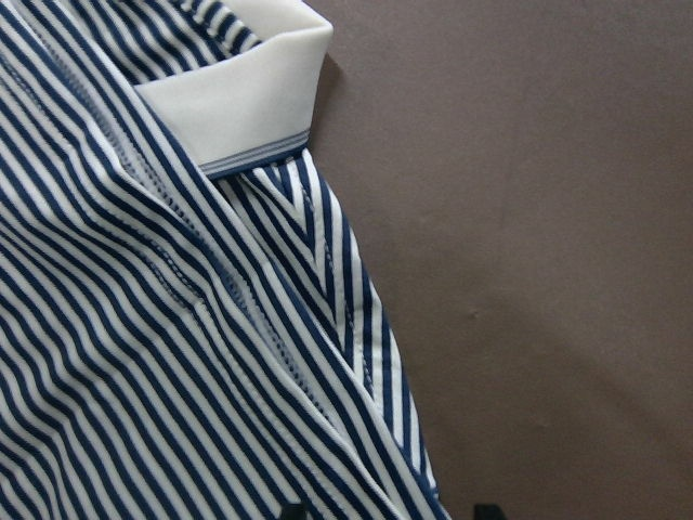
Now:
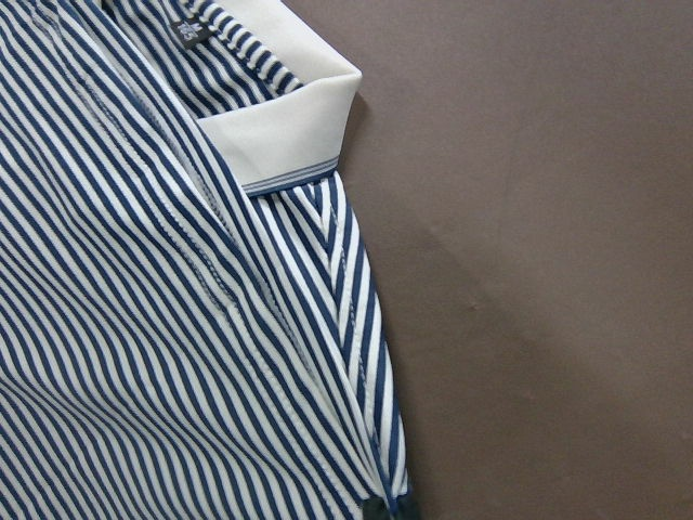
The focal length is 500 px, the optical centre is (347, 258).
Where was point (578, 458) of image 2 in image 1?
[601, 496]
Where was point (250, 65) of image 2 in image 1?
[197, 19]
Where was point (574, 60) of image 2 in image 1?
[585, 20]
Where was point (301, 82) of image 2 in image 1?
[260, 39]
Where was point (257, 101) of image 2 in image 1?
[206, 63]
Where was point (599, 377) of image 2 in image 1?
[623, 397]
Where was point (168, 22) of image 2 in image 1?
out of view
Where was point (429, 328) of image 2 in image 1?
[418, 341]
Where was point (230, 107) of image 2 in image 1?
[173, 71]
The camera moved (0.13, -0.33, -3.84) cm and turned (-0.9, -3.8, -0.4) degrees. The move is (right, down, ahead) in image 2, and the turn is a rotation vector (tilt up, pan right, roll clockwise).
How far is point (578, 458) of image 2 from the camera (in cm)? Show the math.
Same point in image 1: (601, 496)
Lens distortion: small
Without the rotation = (601, 496) rotated by (0.9, 3.8, 0.4) degrees = (640, 497)
Disparity in x = 640 − 578 = 62 px
Pixels from centre = 640 − 347 = 293 px
Depth = (focal length × move right − pixels from centre × move ahead) / disparity = (500 × 0.13 − 293 × (-3.84)) / 62 = (65 − (-1125.12)) / 62 = 1190.12 / 62 = 19.2 cm
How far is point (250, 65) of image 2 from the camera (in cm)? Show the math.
Same point in image 1: (197, 19)
Lens distortion: small
Without the rotation = (197, 19) rotated by (0.9, 3.8, 0.4) degrees = (233, 13)
Disparity in y = 13 − 65 = -52 px
Pixels from centre = 13 − 258 = -245 px
Depth = (focal length × move down − pixels from centre × move ahead) / disparity = (500 × (-0.33) − (-245) × (-3.84)) / (-52) = (-165 − 940.8) / (-52) = -1105.8 / (-52) = 21.3 cm
